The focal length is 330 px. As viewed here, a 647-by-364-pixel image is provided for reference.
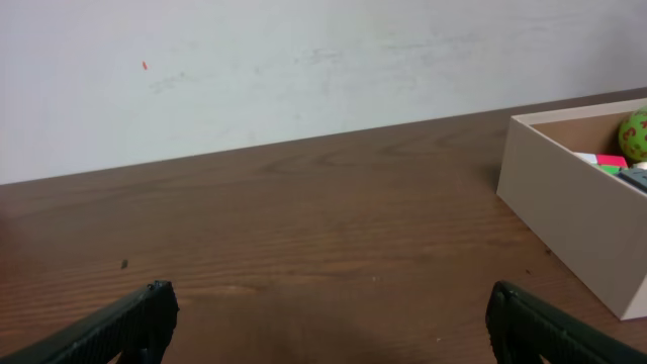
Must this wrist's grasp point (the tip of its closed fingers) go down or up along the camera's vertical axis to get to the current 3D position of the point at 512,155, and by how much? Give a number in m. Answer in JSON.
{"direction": "up", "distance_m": 0.064}

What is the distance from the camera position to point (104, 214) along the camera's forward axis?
0.47 metres

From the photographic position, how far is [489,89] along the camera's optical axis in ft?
2.01

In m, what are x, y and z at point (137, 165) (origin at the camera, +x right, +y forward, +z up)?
(-0.348, 0.602, 0.032)

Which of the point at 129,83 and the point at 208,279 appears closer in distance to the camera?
the point at 208,279

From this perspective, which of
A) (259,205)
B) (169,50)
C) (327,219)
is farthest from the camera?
(169,50)

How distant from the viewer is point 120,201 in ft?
1.64

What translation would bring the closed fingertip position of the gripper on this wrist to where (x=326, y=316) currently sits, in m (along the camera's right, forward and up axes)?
(0.001, 0.194, -0.085)

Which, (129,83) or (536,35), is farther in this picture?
(536,35)

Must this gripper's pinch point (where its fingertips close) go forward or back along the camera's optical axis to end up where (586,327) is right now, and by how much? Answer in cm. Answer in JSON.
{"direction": "back", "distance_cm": 2.9}

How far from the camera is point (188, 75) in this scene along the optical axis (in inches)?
21.24

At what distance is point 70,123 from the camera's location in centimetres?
55.7

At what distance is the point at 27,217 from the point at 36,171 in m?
0.15

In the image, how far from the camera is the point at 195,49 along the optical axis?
52.1 centimetres

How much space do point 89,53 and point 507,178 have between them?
62.7 centimetres

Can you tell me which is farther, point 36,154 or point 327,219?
point 36,154

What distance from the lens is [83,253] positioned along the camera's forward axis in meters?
0.40

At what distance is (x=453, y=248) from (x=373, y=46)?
1.205 ft

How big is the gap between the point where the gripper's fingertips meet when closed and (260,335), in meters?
0.22

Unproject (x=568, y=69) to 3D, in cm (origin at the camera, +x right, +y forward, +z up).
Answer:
(45.6, 61.1, 21.3)

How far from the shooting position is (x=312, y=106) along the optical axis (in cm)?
59.1

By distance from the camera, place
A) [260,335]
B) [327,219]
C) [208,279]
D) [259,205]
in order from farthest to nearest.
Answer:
[259,205]
[327,219]
[208,279]
[260,335]

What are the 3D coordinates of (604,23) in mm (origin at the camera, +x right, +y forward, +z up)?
(491, 575, 281)

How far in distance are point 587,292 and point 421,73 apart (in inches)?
16.66

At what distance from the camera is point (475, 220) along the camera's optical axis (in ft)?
1.23

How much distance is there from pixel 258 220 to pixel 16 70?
0.47 m

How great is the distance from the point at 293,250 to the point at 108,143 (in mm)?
438
